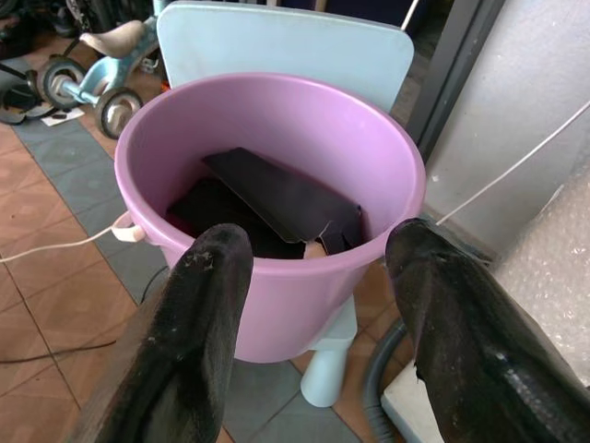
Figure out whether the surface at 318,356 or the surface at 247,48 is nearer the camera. the surface at 247,48
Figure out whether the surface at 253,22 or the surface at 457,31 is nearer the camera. the surface at 253,22
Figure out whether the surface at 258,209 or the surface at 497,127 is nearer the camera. the surface at 258,209
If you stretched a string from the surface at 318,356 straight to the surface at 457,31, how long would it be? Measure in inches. 28.8 inches
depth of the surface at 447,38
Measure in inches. 32.4 inches
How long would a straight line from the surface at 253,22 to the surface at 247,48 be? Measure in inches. 1.4 inches
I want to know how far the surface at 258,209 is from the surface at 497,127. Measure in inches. 27.0 inches
